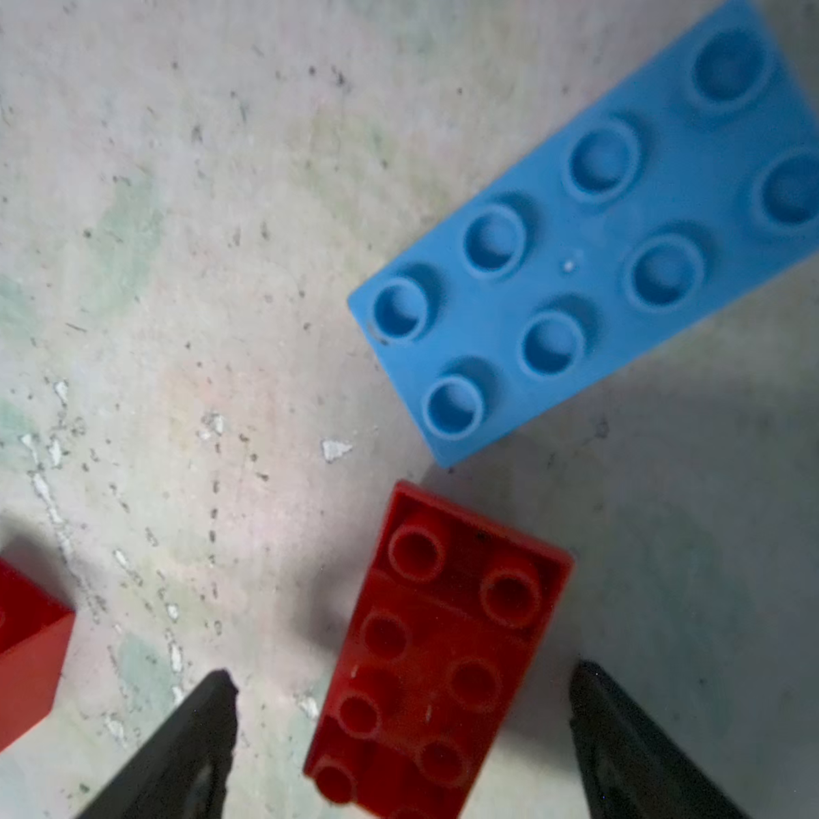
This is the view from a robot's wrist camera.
**Question:** With left and right reversed by mistake, which of the red brick seen at (438, 639) or the blue brick seen at (609, 235) would be picked as 'the one on the left'?
**Answer:** The blue brick.

**Question:** If the image were wrongly displayed as its mirror image, which way would one look from the red brick seen at (438, 639) to find the blue brick seen at (609, 235), right or left?
**Answer:** Left.

